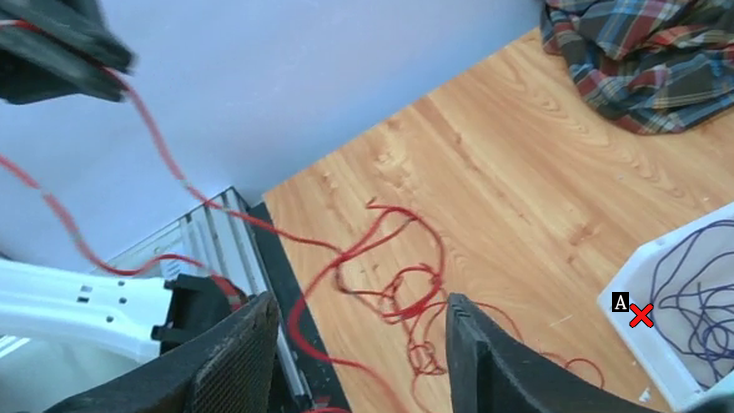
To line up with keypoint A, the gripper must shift right.
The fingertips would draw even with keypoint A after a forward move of 14.6 centimeters.
